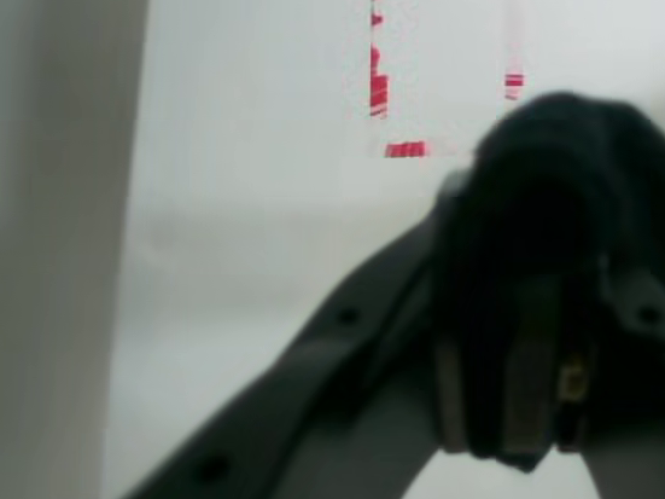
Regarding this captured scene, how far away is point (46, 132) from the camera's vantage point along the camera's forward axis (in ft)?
1.62

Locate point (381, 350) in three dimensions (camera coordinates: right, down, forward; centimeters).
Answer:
(0.7, 1.3, 8.5)

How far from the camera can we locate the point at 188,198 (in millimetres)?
412

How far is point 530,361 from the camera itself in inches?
3.54

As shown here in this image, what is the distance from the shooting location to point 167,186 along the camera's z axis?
421 millimetres

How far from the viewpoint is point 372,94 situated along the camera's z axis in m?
0.37

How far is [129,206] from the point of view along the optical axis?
431mm

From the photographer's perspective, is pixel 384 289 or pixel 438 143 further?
pixel 438 143

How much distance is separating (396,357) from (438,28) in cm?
31.1

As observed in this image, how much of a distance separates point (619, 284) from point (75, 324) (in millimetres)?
424

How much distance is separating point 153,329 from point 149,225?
6.1 cm

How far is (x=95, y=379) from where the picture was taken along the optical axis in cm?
45.8

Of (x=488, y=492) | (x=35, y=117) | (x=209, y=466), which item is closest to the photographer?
(x=209, y=466)

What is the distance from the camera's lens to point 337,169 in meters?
0.37

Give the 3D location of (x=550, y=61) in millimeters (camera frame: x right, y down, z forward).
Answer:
(113, -99, 328)

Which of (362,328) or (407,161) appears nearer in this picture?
(362,328)

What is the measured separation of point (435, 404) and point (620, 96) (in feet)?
0.87

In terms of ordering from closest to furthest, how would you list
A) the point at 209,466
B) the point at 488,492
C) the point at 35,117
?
the point at 209,466, the point at 488,492, the point at 35,117

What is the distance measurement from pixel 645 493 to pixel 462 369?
30mm

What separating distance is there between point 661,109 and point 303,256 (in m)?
0.20

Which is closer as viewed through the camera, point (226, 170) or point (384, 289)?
point (384, 289)

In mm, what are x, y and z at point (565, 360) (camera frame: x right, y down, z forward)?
(33, 16, 90)

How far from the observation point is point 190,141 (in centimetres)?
41.9
